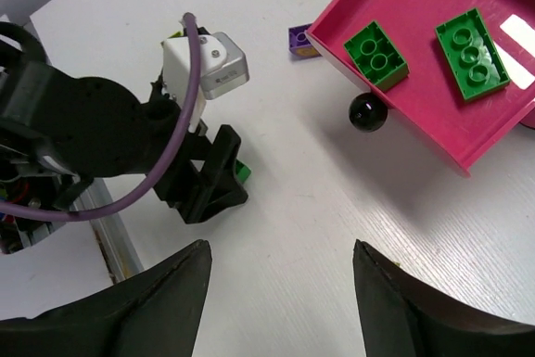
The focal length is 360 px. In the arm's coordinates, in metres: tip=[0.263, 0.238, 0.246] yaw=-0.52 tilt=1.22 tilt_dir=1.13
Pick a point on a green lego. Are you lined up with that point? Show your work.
Green lego: at (466, 42)
Spot straight below the gripper: (341, 297)
Gap right in the image: about 0.111 m
Gap up in the image: about 0.168 m
Image right, in the arm's axes = (cos(yaw), sin(yaw)) = (cos(-0.52), sin(-0.52)) = (0.868, -0.497)
Image up, in the arm's axes = (-sin(yaw), cos(yaw)) = (0.497, 0.868)
Move = gap right * image right + gap up * image up = 0.111 * (0.868, -0.497) + 0.168 * (0.497, 0.868) = (0.180, 0.091) m
Goal = tip + move = (0.263, 0.238) + (0.180, 0.091) = (0.443, 0.329) m
Length of the move = sqrt(0.180^2 + 0.091^2) = 0.202 m
Lined up (within 0.02 m)? 0.202 >= 0.02, so no
